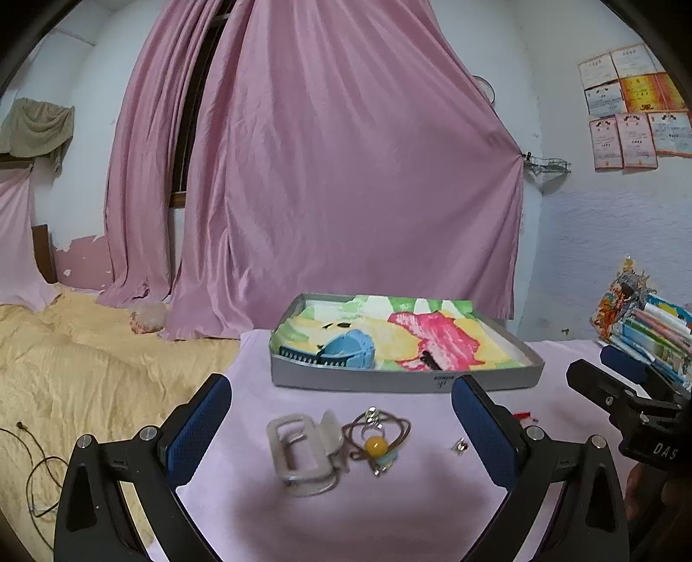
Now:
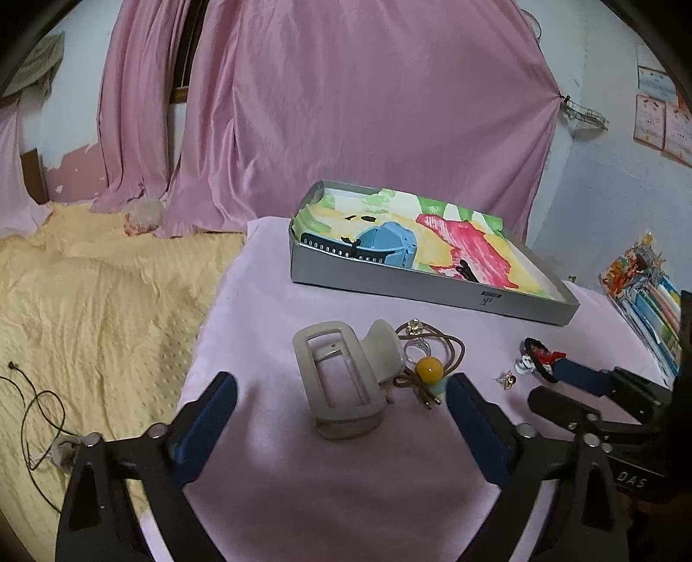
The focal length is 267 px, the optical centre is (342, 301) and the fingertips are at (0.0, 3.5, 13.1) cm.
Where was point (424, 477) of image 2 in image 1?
[370, 524]
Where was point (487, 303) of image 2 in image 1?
[443, 385]
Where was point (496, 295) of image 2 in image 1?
[449, 377]
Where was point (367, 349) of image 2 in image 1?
[321, 432]
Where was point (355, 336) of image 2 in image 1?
[312, 423]
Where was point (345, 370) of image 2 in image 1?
[310, 449]
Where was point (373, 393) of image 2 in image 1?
[323, 462]
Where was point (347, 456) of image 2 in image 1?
[309, 508]
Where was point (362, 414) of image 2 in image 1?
[314, 476]
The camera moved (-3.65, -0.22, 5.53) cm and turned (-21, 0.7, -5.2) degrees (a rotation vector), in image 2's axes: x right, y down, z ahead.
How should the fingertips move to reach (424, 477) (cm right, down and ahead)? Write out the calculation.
In image 1: (370, 524)
Lens distortion: too large to triangulate
Depth by eye ≈ 11.4 cm
Right of the camera ≈ 4.4 cm
Down from the camera ≈ 9.3 cm
From the fingertips = (right, down, depth) - fingertips = (4.4, 9.3, 11.4) - (0.0, 3.5, 13.1) = (4.4, 5.8, -1.7) cm
Would closing now pinch that exact spot? no
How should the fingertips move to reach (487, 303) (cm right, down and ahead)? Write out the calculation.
In image 1: (443, 385)
Lens distortion: too large to triangulate
Depth by eye ≈ 22.7 cm
Right of the camera ≈ 13.8 cm
Down from the camera ≈ 0.2 cm
From the fingertips = (right, down, depth) - fingertips = (13.8, 0.2, 22.7) - (0.0, 3.5, 13.1) = (13.8, -3.3, 9.6) cm
Would closing now pinch that exact spot? no
